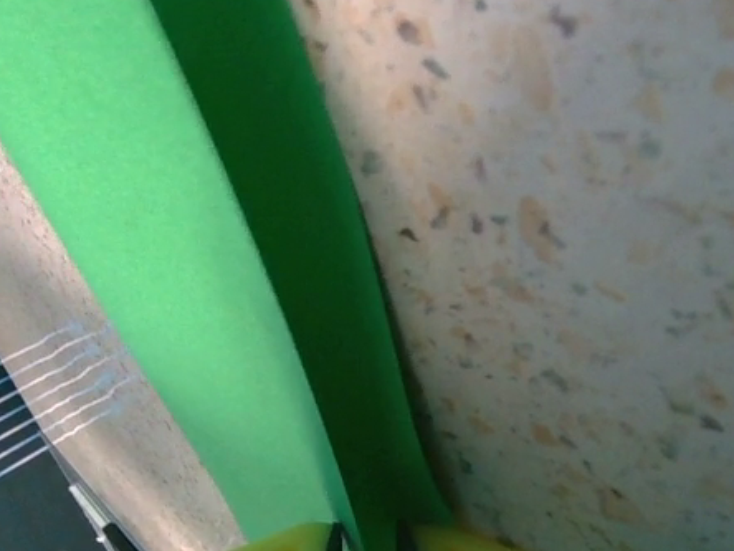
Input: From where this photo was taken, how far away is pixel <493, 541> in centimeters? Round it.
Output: 8cm.
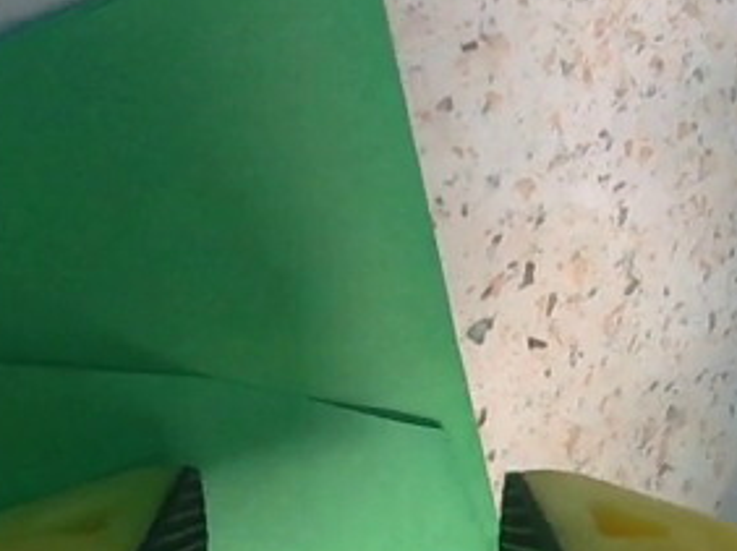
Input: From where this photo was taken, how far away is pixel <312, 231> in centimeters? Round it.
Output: 10cm.
